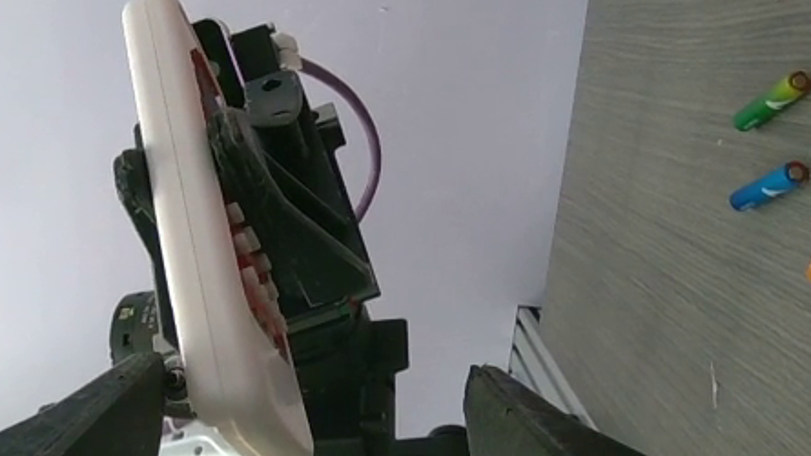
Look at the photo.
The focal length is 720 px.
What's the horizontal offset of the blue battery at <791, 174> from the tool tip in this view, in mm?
Right 196 millimetres
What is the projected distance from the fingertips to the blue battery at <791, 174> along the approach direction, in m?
~0.145 metres
